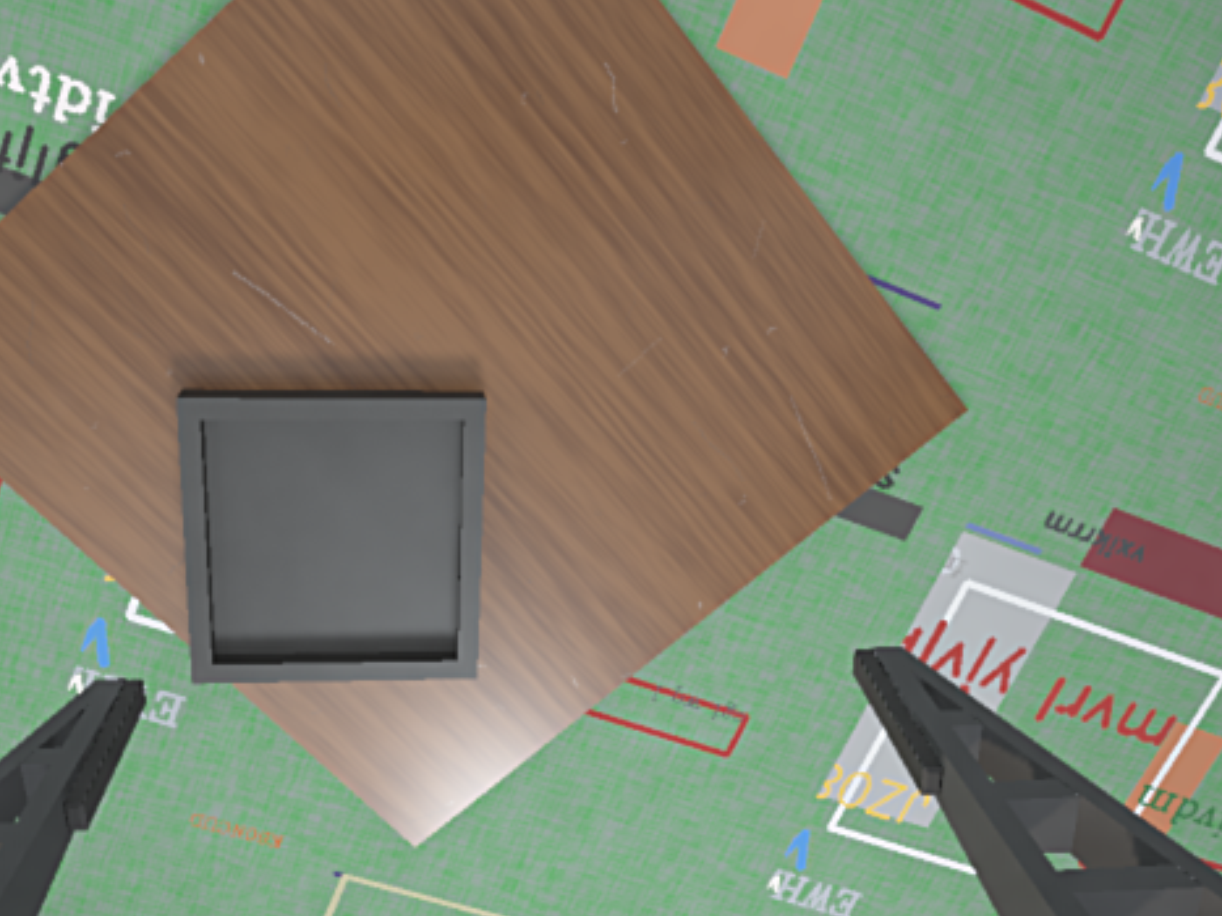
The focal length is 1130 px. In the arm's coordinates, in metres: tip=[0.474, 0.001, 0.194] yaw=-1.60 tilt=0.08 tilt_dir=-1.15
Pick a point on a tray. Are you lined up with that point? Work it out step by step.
Tray: at (333, 532)
Spot straight below the gripper: (436, 310)
Offset right in the image ≈ -0.040 m
Offset up in the image ≈ -0.076 m
Image right, in the arm's axes = (cos(yaw), sin(yaw)) = (cos(-1.60), sin(-1.60)) = (-0.029, -1.000)
Image up, in the arm's axes = (-sin(yaw), cos(yaw)) = (1.000, -0.029)
Move = offset right × image right + offset up × image up = -0.040 × (-0.029, -1.000) + (-0.076) × (1.000, -0.029) = (-0.075, 0.042) m
New position = tip + move = (0.474, 0.001) + (-0.075, 0.042) = (0.399, 0.043) m
Length of the move = √((-0.075)² + 0.042²) = 0.086 m
Lined up (within 0.02 m)? 0.086 ≥ 0.02, so no
